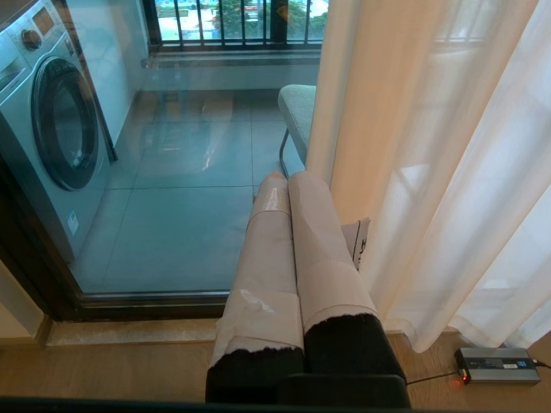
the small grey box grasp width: 10.5 cm
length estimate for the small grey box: 23.7 cm
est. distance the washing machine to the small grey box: 147.7 cm
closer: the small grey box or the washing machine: The washing machine
